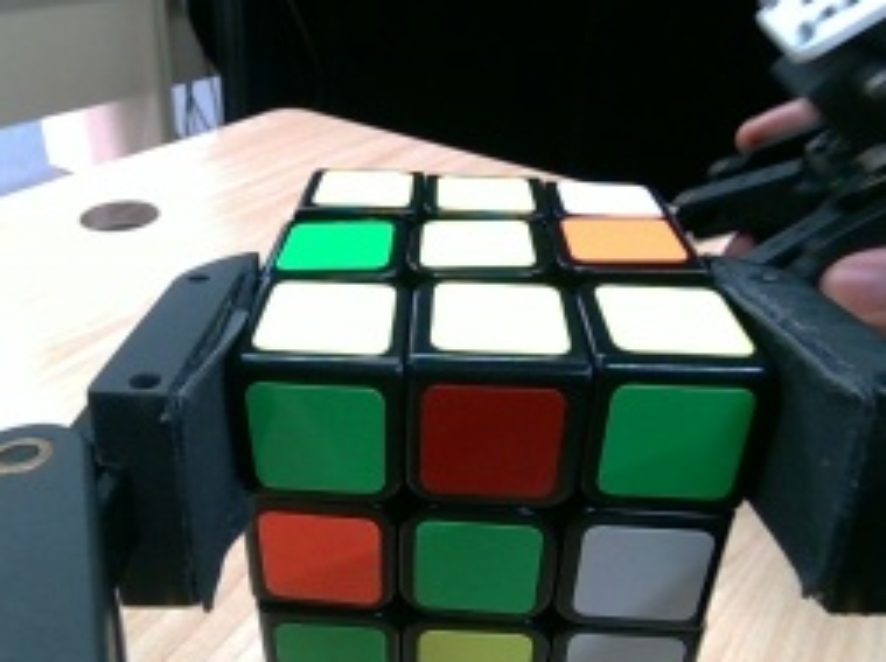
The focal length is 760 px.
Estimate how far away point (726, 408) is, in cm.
8.1
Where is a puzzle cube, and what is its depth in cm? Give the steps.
Location: (485, 439)
Opposite edges: (238, 424), (752, 458)
Apparent size = sqrt((752 - 238)^2 + (458 - 424)^2) = 515 px
Real size ≈ 5.7 cm
Distance from the camera = focal length * real size / apparent size = 760 * 5.7 / 515 = 8.4 cm
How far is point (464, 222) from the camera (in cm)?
10.9
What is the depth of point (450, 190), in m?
0.122
